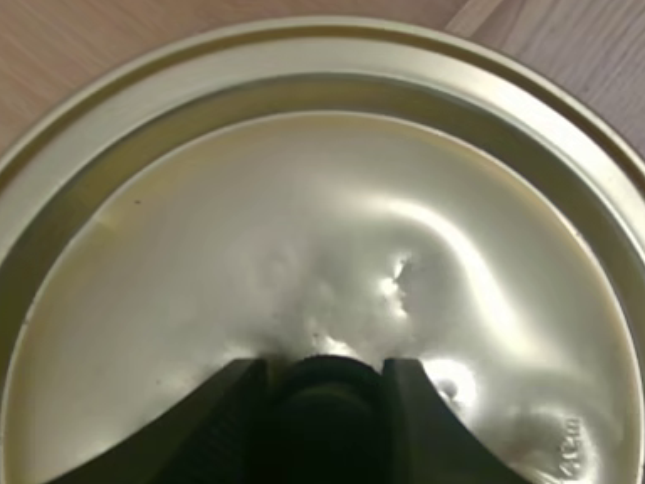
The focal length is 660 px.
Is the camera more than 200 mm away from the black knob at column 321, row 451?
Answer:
No.
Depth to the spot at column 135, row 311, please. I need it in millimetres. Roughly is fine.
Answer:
146
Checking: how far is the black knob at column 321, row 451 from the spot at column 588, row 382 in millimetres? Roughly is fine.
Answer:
60
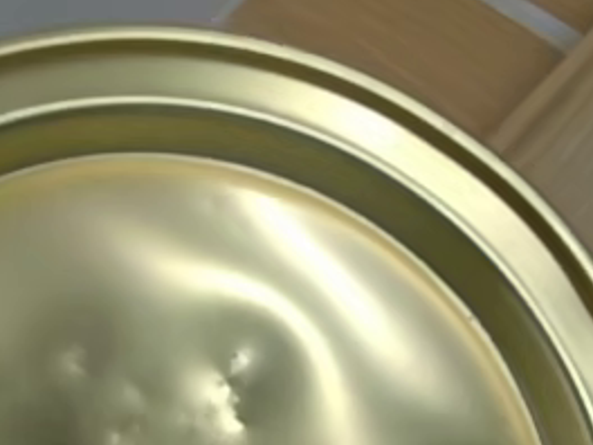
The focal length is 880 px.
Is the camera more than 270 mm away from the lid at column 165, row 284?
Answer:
No.
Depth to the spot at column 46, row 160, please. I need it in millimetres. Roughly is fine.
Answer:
144
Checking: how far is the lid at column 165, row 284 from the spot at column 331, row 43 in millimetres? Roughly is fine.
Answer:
307
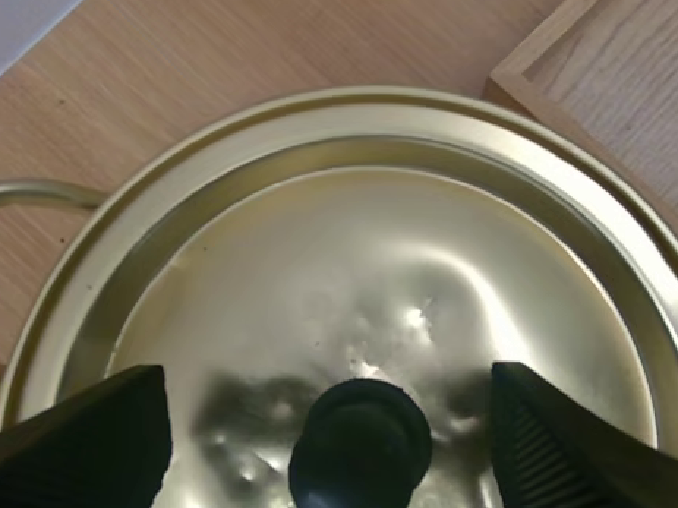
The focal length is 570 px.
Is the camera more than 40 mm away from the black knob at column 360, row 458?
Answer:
Yes.
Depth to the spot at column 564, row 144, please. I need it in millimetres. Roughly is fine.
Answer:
131
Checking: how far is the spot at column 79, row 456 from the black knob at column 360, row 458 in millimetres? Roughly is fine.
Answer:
45
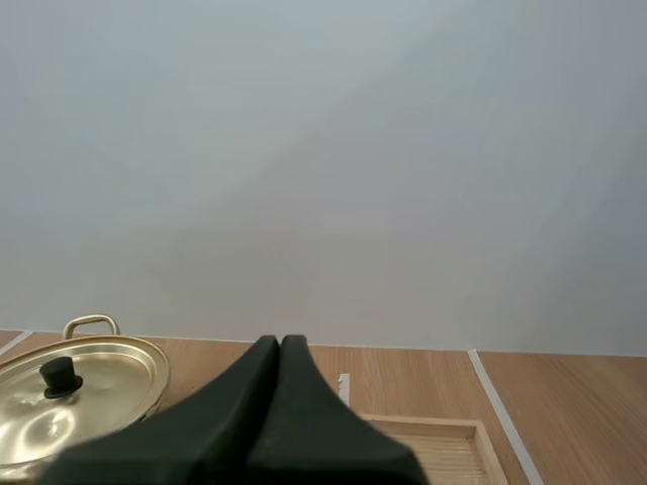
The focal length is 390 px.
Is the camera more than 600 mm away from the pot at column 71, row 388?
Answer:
No.
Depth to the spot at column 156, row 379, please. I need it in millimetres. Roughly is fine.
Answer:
342
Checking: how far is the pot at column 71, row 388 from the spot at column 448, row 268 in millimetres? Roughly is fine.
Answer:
402
